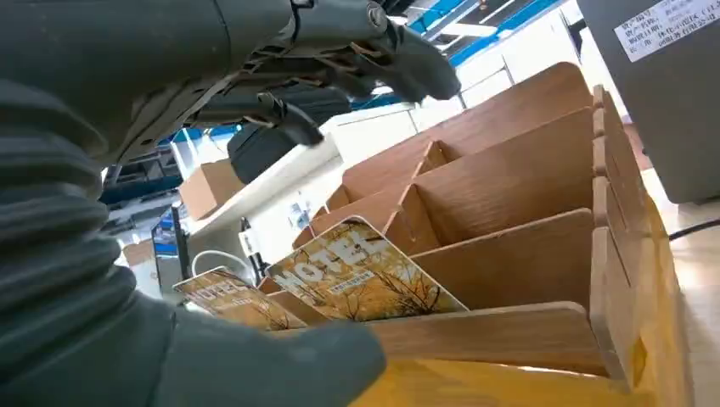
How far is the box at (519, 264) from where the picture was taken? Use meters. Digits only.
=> 0.131
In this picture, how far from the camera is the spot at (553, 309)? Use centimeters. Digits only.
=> 8.6
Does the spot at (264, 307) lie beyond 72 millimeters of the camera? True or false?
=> true
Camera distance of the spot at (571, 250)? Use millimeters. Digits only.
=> 121
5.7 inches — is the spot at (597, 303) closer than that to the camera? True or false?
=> true
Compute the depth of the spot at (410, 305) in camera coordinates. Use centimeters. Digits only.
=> 12.8
